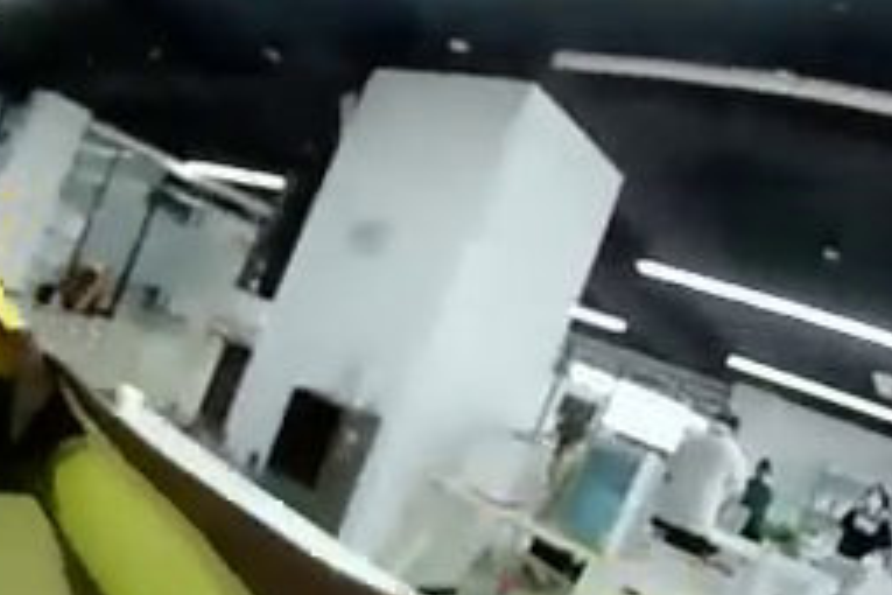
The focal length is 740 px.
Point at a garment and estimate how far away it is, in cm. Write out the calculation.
Pixel: (704, 481)
Edge pixels: (672, 523), (730, 435)
Size in the image = sqrt((730 - 672)^2 + (523 - 435)^2) = 105 px
Physical size: about 65.7 cm
Distance = focal length * physical size / size in the image = 740 * 65.7 / 105 = 463.0 cm
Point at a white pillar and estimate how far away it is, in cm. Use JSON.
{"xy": [43, 148], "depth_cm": 599.2}
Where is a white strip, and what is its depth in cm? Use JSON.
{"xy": [788, 379], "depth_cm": 577.1}
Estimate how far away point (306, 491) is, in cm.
301.1
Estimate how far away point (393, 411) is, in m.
3.146
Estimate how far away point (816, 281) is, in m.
4.318
